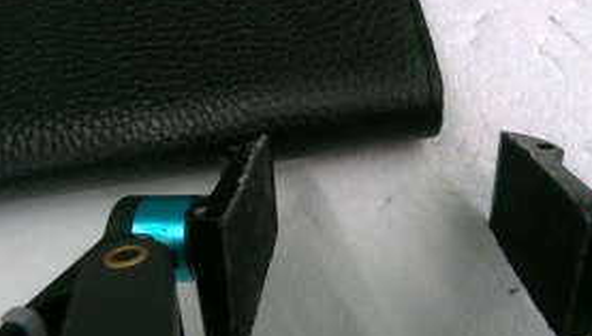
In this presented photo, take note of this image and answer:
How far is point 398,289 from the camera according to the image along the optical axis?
0.099 m

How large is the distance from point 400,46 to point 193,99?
0.152ft

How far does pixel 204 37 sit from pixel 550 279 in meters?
0.086

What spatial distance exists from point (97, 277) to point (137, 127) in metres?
0.044

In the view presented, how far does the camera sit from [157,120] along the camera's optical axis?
0.336 ft

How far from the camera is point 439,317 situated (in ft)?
0.313

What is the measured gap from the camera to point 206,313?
0.238ft

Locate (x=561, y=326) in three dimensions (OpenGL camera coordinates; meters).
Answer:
(0.042, -0.025, -0.069)

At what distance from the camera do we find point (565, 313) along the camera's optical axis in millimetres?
67

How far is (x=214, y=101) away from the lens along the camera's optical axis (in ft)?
0.334

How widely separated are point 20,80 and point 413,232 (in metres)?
0.094

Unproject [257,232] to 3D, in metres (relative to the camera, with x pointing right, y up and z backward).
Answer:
(-0.007, -0.012, -0.085)

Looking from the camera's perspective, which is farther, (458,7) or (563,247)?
(458,7)

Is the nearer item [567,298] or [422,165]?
[567,298]

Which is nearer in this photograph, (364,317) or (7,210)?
(364,317)

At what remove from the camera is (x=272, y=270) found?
10.5cm

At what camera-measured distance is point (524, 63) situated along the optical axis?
0.384 ft

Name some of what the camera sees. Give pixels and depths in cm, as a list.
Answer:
- wallet (142,35): 11.1 cm
